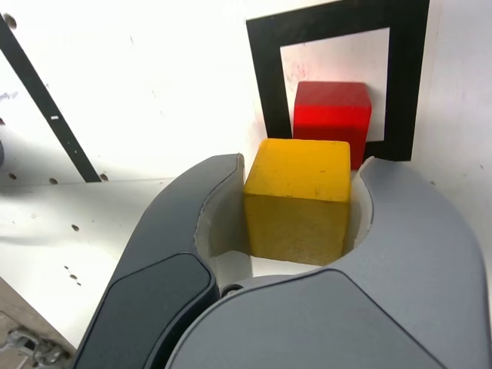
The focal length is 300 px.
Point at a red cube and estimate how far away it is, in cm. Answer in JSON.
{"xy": [332, 111], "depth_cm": 15.8}
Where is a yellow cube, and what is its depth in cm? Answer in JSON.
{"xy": [297, 184], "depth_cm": 11.3}
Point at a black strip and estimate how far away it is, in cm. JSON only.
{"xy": [47, 107], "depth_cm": 24.9}
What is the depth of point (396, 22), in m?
0.162
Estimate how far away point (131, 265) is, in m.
0.076
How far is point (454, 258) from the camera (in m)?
0.063
